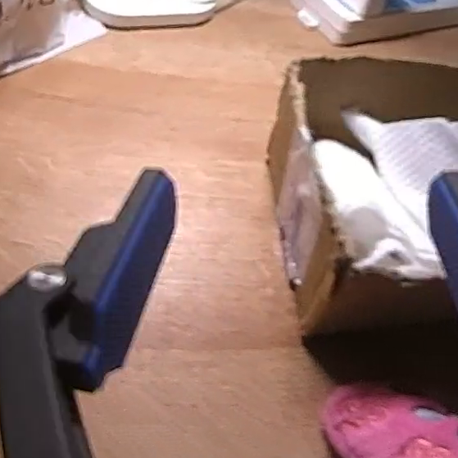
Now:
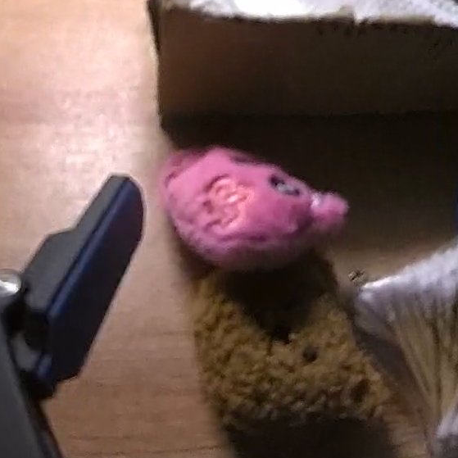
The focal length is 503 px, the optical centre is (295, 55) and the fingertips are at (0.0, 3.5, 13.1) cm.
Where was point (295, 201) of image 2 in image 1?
out of view
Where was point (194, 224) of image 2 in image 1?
out of view
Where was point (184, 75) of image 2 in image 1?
[352, 311]
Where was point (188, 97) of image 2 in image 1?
[346, 323]
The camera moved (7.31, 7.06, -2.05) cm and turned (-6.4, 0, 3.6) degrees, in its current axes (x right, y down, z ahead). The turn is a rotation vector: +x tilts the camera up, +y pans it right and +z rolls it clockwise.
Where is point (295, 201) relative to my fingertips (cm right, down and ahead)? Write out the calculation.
Same point in image 1: out of view, so can't triangulate
Depth ≈ 15.4 cm
Right of the camera = (x − centre x) × depth ÷ focal length = (295 − 295) × 15.4 ÷ 503 = 0.0 cm
Down from the camera = (y − centre y) × depth ÷ focal length = (201 − 55) × 15.4 ÷ 503 = 4.5 cm
From the fingertips = (right, down, depth) − fingertips = (0.0, 4.5, 15.4) − (0.0, 3.5, 13.1) = (0.0, 1.0, 2.3) cm
If I closed now, would that point be between the fingertips? no
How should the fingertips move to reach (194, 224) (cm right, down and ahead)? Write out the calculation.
Same point in image 1: out of view, so can't triangulate
Depth ≈ 15.3 cm
Right of the camera ≈ -3.3 cm
Down from the camera ≈ 5.4 cm
From the fingertips = (right, down, depth) − fingertips = (-3.3, 5.4, 15.3) − (0.0, 3.5, 13.1) = (-3.3, 1.9, 2.2) cm
If I closed now, would that point be between the fingertips? no
